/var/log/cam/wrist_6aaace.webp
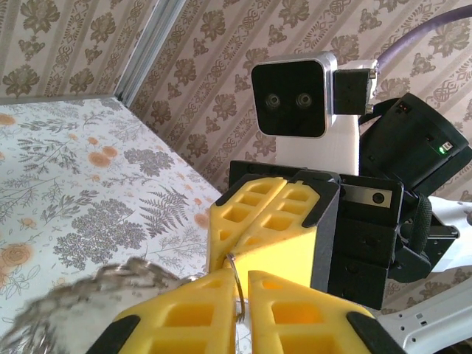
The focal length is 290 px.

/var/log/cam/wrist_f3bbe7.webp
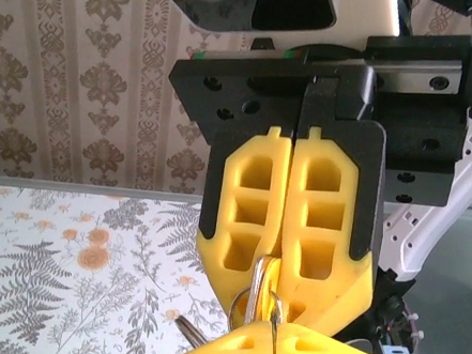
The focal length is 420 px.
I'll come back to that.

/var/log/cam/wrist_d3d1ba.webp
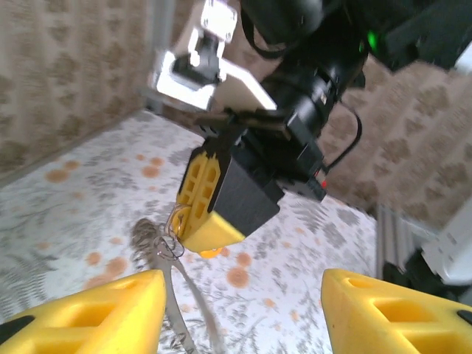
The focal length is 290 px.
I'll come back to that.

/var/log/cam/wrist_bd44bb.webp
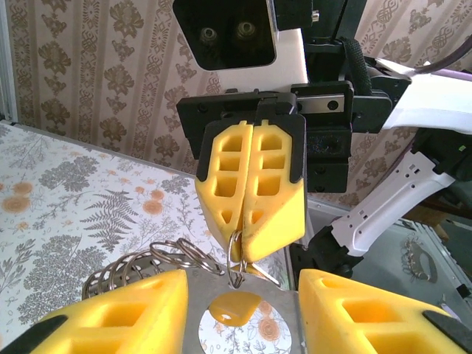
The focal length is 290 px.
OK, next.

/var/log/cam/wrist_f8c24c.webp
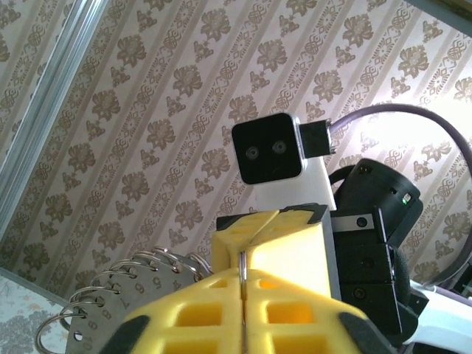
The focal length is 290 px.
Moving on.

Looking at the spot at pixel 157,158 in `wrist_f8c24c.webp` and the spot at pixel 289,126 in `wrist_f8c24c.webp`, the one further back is the spot at pixel 157,158 in `wrist_f8c24c.webp`.
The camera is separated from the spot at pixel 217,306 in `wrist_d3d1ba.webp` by 45.7 cm.
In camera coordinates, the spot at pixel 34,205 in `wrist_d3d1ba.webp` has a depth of 50.5 cm.
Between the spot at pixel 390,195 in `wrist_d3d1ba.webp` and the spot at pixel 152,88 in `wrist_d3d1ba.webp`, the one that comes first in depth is the spot at pixel 152,88 in `wrist_d3d1ba.webp`.
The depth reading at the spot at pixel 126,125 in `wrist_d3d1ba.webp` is 75.8 cm.
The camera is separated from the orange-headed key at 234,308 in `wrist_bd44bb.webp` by 13.5 cm.
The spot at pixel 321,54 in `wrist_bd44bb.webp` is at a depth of 22.4 cm.
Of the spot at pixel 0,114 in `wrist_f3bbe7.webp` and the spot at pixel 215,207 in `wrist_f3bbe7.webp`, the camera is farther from the spot at pixel 0,114 in `wrist_f3bbe7.webp`.
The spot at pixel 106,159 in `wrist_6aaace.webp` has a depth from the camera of 56.7 cm.
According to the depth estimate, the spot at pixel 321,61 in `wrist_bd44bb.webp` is 23.5 cm from the camera.
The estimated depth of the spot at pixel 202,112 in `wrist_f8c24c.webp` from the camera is 64.8 cm.
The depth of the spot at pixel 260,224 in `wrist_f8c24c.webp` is 13.3 cm.
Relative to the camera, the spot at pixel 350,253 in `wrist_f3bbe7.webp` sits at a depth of 10.9 cm.
